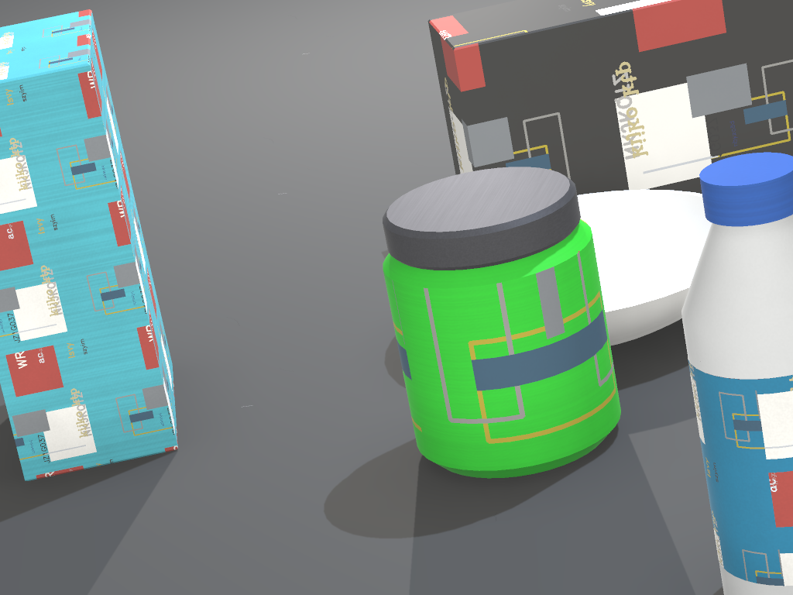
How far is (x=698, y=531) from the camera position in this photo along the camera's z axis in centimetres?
86.1

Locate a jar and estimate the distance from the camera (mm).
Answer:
[499, 321], 903 mm

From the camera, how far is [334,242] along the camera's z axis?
48.28 inches

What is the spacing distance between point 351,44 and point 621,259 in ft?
1.71

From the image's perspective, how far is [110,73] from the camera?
1635mm

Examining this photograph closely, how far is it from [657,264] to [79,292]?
0.26 meters

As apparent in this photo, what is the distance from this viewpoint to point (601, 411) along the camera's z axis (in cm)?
93.2

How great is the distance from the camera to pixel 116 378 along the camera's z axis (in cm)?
100.1

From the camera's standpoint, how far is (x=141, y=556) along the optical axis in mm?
924

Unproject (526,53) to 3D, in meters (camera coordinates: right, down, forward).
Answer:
(0.059, -0.109, 1.123)

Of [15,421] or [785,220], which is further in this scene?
[15,421]

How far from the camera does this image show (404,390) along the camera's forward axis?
102.9 centimetres

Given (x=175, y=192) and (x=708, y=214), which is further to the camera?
(x=175, y=192)

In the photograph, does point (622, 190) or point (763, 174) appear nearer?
point (763, 174)

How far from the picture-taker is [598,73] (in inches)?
44.56

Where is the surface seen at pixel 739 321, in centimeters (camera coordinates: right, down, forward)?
(10.3, 0.7, 75.5)

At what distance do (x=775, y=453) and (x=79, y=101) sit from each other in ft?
1.09

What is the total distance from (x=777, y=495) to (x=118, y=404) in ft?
1.07
